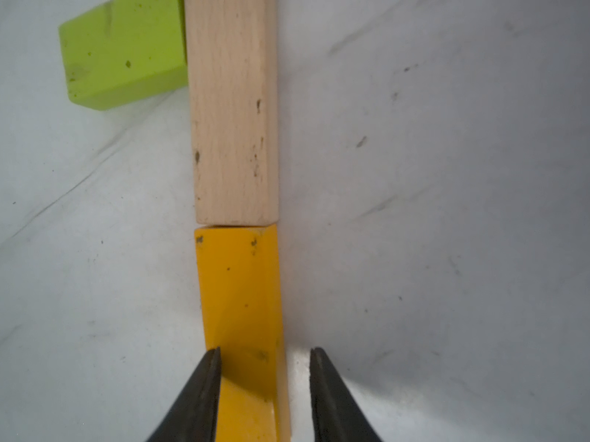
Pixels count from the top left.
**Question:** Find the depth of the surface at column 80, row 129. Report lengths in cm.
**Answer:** Around 10.8 cm

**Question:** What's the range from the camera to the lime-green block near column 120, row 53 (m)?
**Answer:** Around 0.084 m

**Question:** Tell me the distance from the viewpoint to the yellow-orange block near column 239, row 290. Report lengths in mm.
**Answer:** Around 83 mm

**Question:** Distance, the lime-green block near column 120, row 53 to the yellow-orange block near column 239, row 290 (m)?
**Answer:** Around 0.091 m

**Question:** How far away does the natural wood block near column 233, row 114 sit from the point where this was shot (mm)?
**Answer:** Around 78 mm

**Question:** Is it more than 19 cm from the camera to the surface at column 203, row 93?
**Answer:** No

